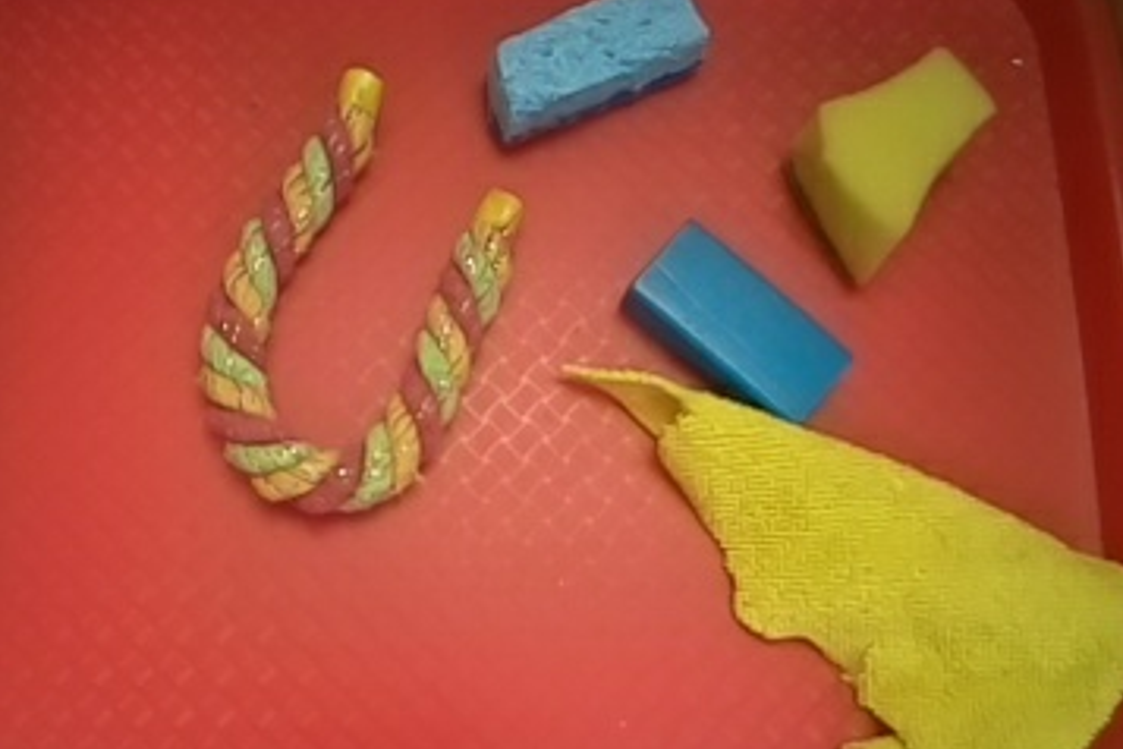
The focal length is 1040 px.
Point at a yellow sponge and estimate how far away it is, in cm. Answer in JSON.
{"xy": [888, 155], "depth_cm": 27.9}
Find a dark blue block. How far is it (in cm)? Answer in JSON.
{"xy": [740, 322], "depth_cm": 28.2}
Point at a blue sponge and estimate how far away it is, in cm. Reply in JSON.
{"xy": [602, 51], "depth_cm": 29.0}
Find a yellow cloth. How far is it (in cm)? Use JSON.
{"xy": [929, 586], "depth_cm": 27.3}
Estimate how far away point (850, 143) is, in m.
0.279
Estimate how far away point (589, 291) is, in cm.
29.4
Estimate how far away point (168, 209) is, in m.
0.294
